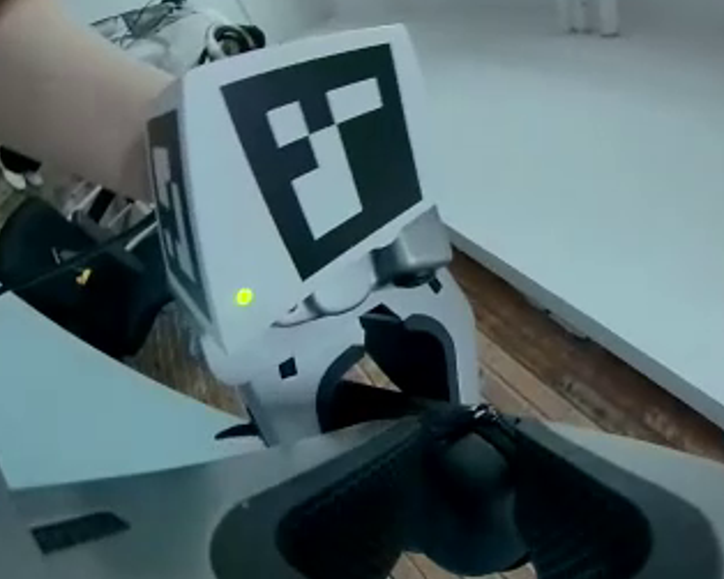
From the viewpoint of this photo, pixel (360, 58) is 101 millimetres away.
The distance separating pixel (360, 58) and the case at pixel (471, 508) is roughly 159 millimetres.
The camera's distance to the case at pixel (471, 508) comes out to 112 millimetres.
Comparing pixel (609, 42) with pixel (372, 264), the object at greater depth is pixel (609, 42).
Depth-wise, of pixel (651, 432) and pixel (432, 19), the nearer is pixel (651, 432).
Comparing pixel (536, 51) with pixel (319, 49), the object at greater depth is pixel (536, 51).
